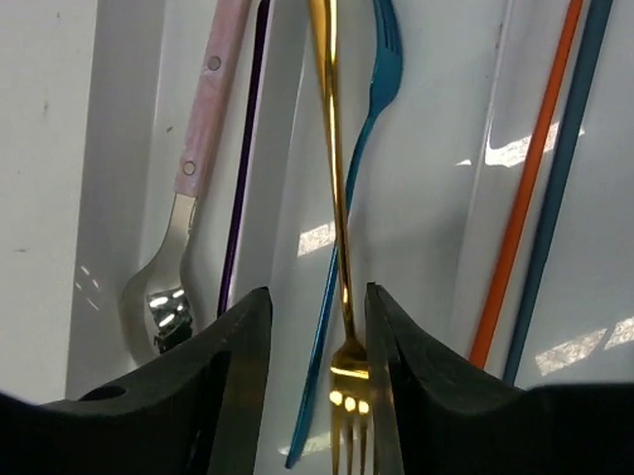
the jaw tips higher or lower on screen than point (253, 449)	higher
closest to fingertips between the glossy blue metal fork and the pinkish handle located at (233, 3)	the glossy blue metal fork
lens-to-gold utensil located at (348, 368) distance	20.3cm
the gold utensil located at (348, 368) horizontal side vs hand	right
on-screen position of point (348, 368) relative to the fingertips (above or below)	below
